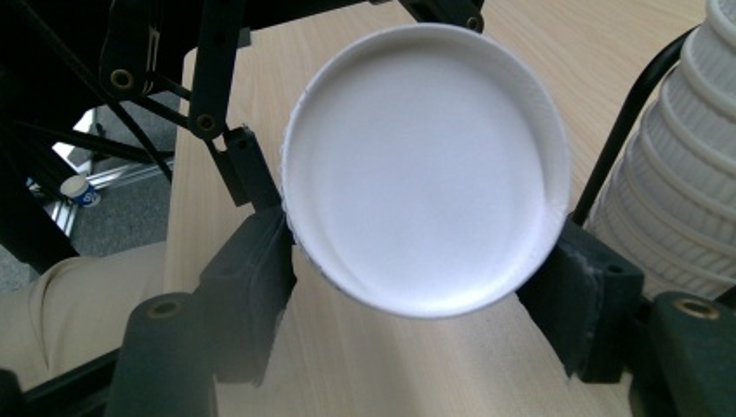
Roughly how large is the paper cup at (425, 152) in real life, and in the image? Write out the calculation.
Actual span ~ 5.5 cm
Opposite edges: (425, 25), (425, 317)
Span in the image = 317 - 25 = 292 px
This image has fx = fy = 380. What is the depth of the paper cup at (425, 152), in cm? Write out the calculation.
Distance = focal length * actual span / span in the image = 380 * 5.5 / 292 = 7.2 cm
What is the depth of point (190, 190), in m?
0.309
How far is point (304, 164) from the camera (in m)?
0.074
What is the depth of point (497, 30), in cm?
39.6
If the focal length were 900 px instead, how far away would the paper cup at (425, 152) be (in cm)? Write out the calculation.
Distance = focal length * actual span / span in the image = 900 * 5.5 / 292 = 17.0 cm
